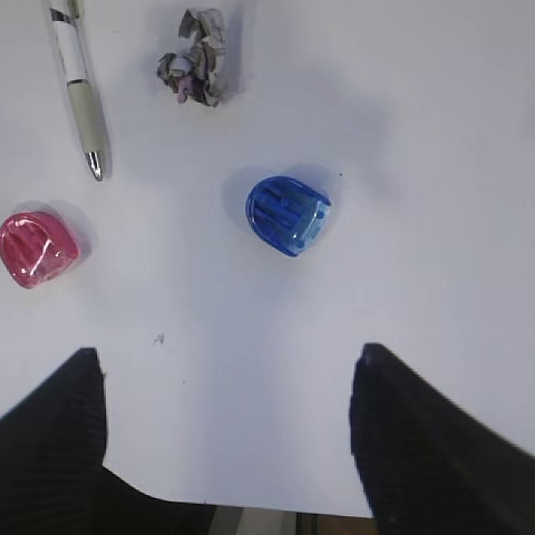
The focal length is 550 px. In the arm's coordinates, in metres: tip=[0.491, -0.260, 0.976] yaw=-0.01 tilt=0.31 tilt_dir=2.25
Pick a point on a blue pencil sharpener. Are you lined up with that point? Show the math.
Blue pencil sharpener: pixel (285, 211)
Where the gripper would land: (282, 235)
Gap right in the picture ≈ 0.001 m
Gap up in the picture ≈ 0.012 m
Picture right, in the arm's axes = (cos(yaw), sin(yaw)) = (cos(-0.01), sin(-0.01)) = (1.000, -0.010)
Picture up, in the arm's axes = (-sin(yaw), cos(yaw)) = (0.010, 1.000)
Move = gap right · picture right + gap up · picture up = 0.001 · (1.000, -0.010) + 0.012 · (0.010, 1.000) = (0.001, 0.012) m
New position = tip + move = (0.491, -0.260) + (0.001, 0.012) = (0.492, -0.248) m
Distance to move = √(0.001² + 0.012²) = 0.012 m
Lined up (within 0.02 m)? 0.012 < 0.02, so yes
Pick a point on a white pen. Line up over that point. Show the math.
White pen: pixel (87, 114)
Where the gripper would land: (282, 235)
Gap right in the picture ≈ -0.109 m
Gap up in the picture ≈ 0.062 m
Picture right, in the arm's axes = (cos(yaw), sin(yaw)) = (cos(-0.01), sin(-0.01)) = (1.000, -0.010)
Picture up, in the arm's axes = (-sin(yaw), cos(yaw)) = (0.010, 1.000)
Move = gap right · picture right + gap up · picture up = -0.109 · (1.000, -0.010) + 0.062 · (0.010, 1.000) = (-0.108, 0.063) m
New position = tip + move = (0.491, -0.260) + (-0.108, 0.063) = (0.383, -0.197) m
Distance to move = √((-0.108)² + 0.063²) = 0.125 m
Already lined up (within 0.02 m)? 0.125 ≥ 0.02, so no
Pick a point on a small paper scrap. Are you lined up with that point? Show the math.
Small paper scrap: pixel (188, 71)
Where the gripper would land: (282, 235)
Gap right in the picture ≈ -0.049 m
Gap up in the picture ≈ 0.083 m
Picture right, in the arm's axes = (cos(yaw), sin(yaw)) = (cos(-0.01), sin(-0.01)) = (1.000, -0.010)
Picture up, in the arm's axes = (-sin(yaw), cos(yaw)) = (0.010, 1.000)
Move = gap right · picture right + gap up · picture up = -0.049 · (1.000, -0.010) + 0.083 · (0.010, 1.000) = (-0.048, 0.083) m
New position = tip + move = (0.491, -0.260) + (-0.048, 0.083) = (0.443, -0.177) m
Distance to move = √((-0.048)² + 0.083²) = 0.096 m
Lined up (within 0.02 m)? 0.096 ≥ 0.02, so no
